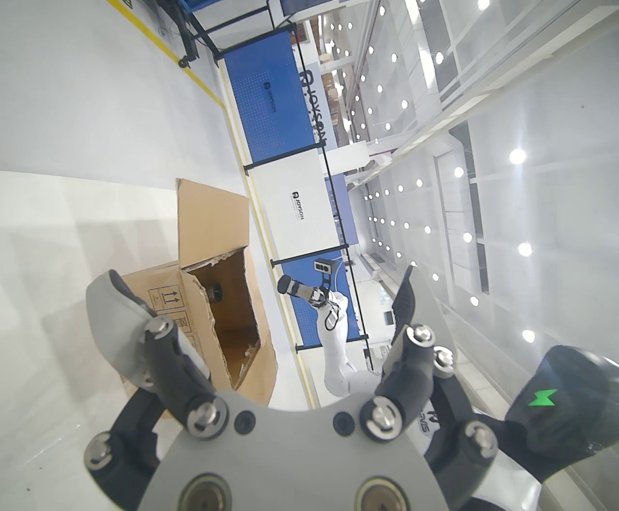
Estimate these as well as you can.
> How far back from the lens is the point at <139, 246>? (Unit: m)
0.444 meters.
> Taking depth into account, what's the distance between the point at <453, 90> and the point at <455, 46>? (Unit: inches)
28.3 inches.
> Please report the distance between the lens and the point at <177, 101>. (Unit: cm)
186.3 centimeters.
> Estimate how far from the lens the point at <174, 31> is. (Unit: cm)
202.5 centimeters.
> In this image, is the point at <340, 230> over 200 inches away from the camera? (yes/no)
No.
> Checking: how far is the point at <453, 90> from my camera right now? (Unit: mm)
4247 millimeters.
